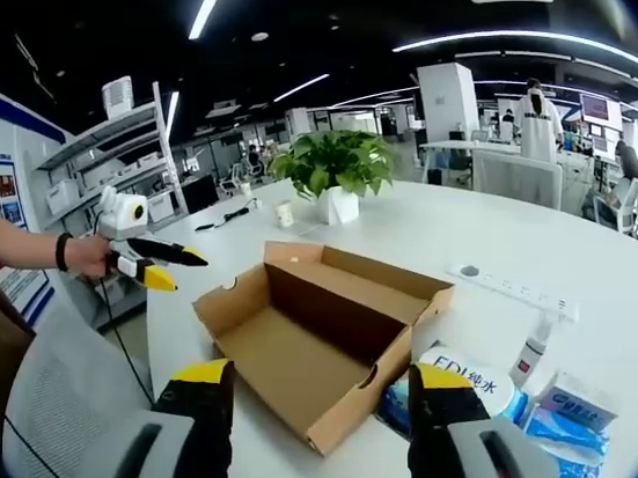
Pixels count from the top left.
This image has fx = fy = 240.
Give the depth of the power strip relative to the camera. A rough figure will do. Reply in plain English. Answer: The estimated depth of the power strip from the camera is 340 millimeters.
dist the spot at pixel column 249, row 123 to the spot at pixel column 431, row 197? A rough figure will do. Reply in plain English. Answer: Measured in 3D, the distance from the spot at pixel column 249, row 123 to the spot at pixel column 431, row 197 is 6082 millimeters.
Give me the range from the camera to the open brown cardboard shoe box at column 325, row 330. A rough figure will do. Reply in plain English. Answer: The open brown cardboard shoe box at column 325, row 330 appears at a camera distance of 360 millimeters.
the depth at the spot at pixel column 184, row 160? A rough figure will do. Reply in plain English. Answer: The distance between the camera and the spot at pixel column 184, row 160 comes out to 5296 millimeters.
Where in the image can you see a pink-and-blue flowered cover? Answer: The camera can't see the pink-and-blue flowered cover from here.
